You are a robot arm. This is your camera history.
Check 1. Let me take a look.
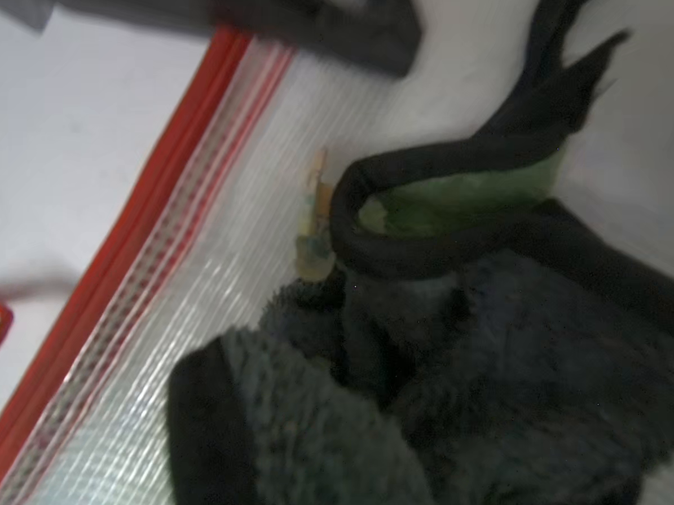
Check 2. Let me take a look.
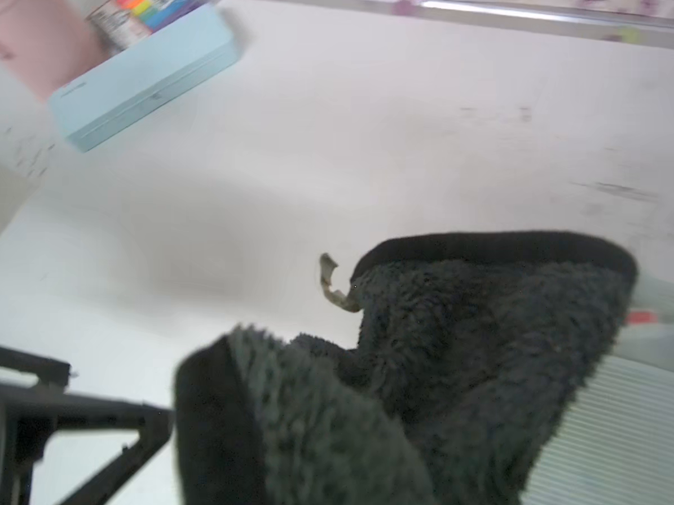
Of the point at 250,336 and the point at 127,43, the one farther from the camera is the point at 127,43.
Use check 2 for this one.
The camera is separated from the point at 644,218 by 30.7 centimeters.
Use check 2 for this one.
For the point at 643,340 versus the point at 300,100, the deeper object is the point at 300,100.
